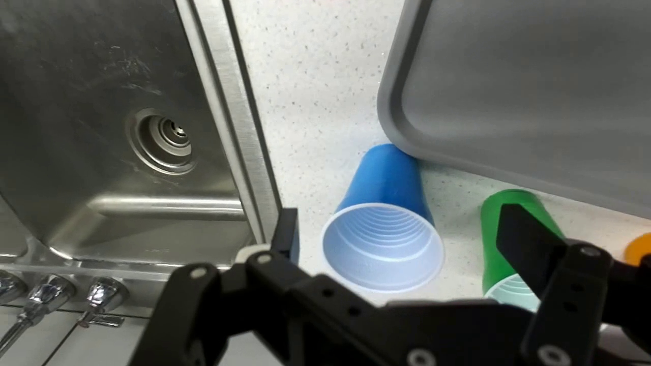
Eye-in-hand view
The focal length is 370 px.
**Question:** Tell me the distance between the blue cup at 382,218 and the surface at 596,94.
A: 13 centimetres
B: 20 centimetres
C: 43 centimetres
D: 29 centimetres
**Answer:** B

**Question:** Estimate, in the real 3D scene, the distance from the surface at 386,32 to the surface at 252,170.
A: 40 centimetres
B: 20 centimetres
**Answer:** B

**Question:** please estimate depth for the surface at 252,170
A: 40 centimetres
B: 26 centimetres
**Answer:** A

